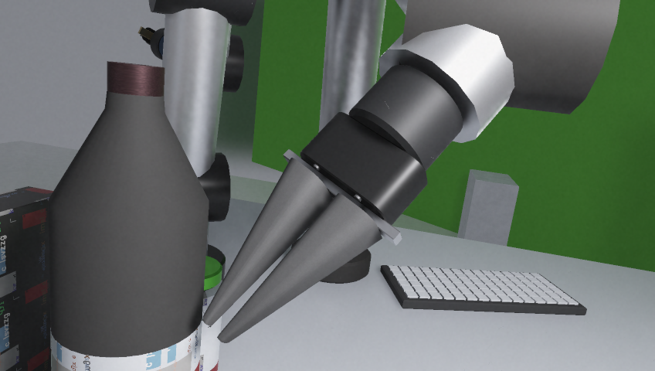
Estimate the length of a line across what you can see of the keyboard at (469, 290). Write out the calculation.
Real span ≈ 29.8 cm
Edge pixels: (389, 286), (570, 296)
Span in the image = √((570 - 389)² + (296 - 286)²) = 181 px
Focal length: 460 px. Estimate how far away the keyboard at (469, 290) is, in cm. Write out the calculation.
Depth = focal length · real span / span in the image = 460 · 29.8 / 181 = 75.7 cm
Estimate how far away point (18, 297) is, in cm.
39.4
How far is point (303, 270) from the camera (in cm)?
25.5
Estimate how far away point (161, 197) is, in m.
0.250
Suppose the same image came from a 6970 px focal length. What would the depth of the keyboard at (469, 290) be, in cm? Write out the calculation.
Depth = focal length · real span / span in the image = 6970 · 29.8 / 181 = 1147.5 cm
